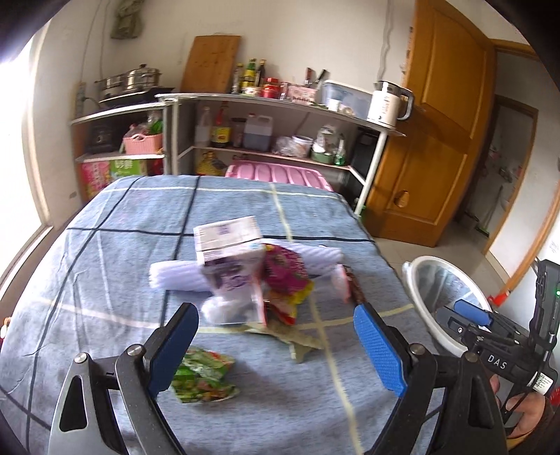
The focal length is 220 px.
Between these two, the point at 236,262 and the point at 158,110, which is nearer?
the point at 236,262

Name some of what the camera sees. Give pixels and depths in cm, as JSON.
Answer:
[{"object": "blue checked counter", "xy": [104, 280], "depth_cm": 20.5}]

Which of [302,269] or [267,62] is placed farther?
[267,62]

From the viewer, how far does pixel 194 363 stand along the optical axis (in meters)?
0.142

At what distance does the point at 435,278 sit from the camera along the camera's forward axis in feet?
1.278

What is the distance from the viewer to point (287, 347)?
0.199m

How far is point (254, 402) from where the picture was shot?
0.488ft

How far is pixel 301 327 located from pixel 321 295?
5.4cm

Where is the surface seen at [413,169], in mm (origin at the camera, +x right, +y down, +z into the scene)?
(848, -469, 1091)

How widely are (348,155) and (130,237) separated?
136.1cm

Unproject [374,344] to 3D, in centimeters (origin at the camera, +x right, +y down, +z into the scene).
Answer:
(4.4, 4.5, 8.3)

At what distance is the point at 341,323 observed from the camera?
231mm

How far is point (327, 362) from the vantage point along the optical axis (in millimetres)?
190

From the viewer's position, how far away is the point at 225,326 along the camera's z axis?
0.207 meters

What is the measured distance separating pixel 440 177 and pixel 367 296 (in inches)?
54.73

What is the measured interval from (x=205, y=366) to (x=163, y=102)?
40.48 inches

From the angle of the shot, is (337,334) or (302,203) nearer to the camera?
(337,334)

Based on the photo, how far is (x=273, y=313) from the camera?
0.692ft
